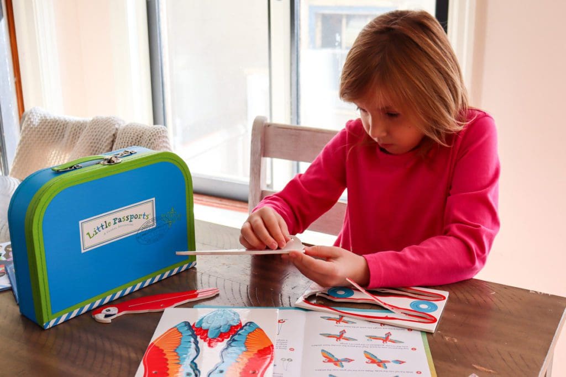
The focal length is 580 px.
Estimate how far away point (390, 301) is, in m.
0.822
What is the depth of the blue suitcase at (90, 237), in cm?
82.8
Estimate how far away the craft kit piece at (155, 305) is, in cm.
84.3
